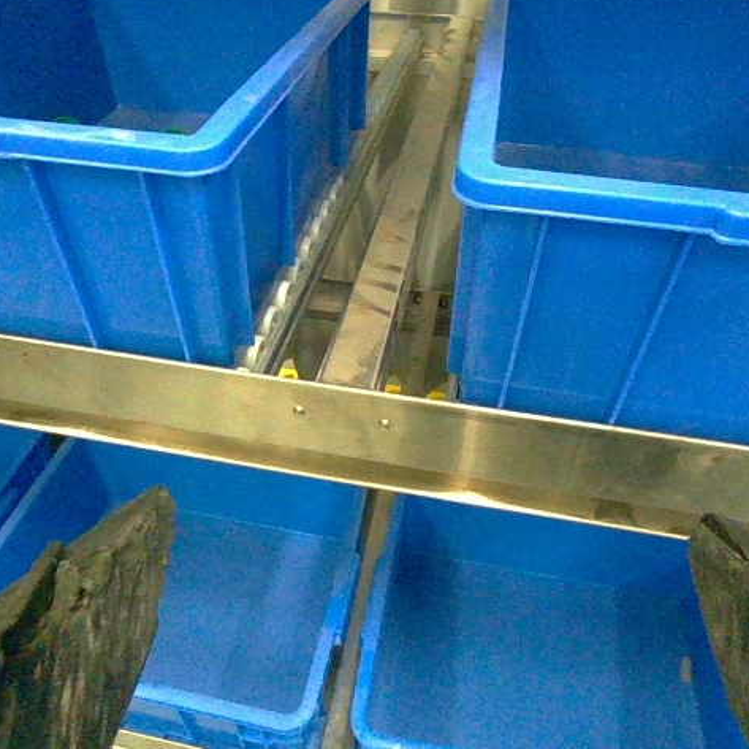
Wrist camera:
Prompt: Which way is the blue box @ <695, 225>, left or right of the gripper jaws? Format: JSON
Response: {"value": "right"}

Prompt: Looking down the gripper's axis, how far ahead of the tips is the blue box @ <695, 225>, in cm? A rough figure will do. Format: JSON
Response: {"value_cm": 19}

